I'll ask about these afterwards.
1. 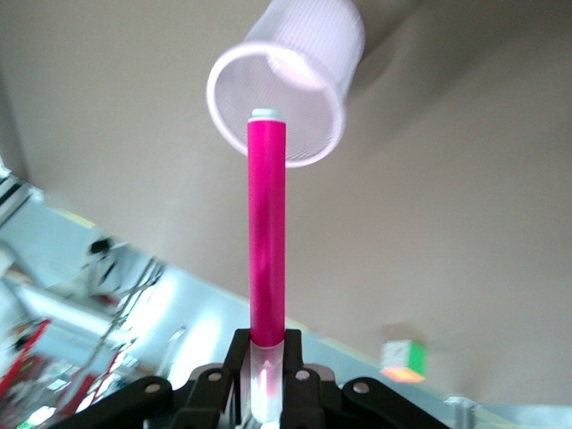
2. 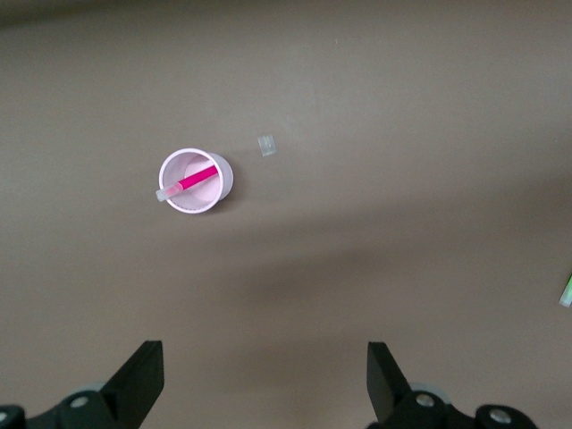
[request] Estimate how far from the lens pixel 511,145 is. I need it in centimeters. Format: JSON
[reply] {"value_cm": 55.0}
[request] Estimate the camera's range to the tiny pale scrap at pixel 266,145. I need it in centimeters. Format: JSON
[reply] {"value_cm": 55.4}
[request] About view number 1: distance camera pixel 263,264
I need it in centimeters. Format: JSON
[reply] {"value_cm": 13.7}
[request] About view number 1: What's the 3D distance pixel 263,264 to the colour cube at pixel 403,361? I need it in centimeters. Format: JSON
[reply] {"value_cm": 66.8}
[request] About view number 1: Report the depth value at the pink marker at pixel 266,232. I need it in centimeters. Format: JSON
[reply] {"value_cm": 13.4}
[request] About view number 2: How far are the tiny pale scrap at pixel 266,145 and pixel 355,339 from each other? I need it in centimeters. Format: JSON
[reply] {"value_cm": 37.4}
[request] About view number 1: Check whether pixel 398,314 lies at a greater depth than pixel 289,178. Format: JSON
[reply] {"value": true}
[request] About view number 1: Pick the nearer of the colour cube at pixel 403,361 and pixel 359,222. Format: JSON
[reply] {"value": "pixel 359,222"}
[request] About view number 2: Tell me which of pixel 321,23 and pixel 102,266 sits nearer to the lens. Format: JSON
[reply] {"value": "pixel 321,23"}
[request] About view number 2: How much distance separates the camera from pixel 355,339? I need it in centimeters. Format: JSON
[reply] {"value_cm": 62.3}
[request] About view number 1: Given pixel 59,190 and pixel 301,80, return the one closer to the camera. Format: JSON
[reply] {"value": "pixel 301,80"}
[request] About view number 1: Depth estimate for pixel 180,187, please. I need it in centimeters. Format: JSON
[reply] {"value_cm": 47.3}
